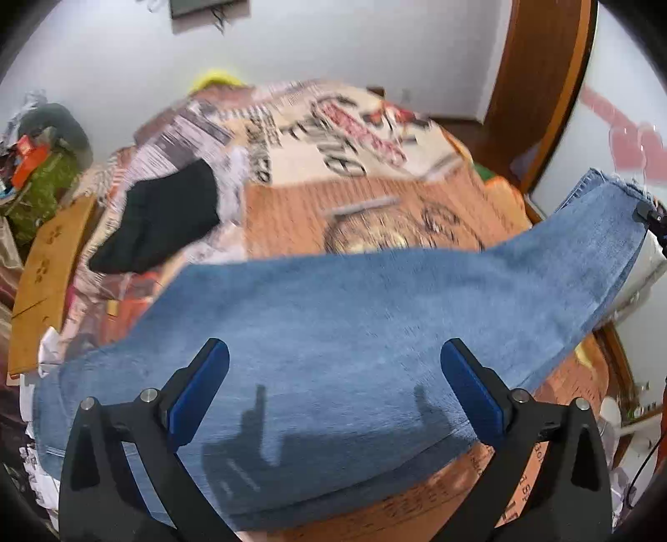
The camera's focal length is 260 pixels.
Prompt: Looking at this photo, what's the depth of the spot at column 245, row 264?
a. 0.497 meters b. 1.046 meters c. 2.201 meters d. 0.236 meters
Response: d.

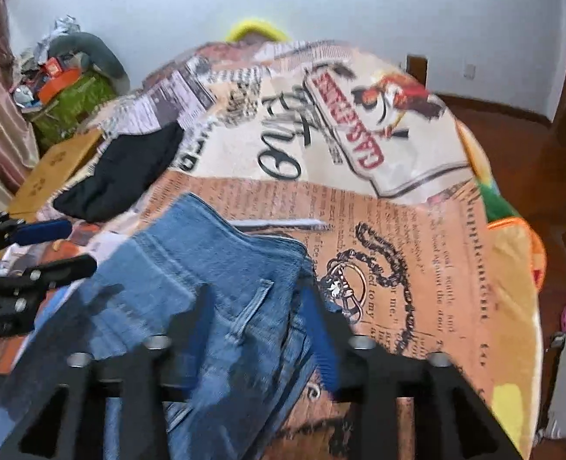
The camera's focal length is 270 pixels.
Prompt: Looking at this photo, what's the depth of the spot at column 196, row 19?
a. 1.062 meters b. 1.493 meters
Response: a.

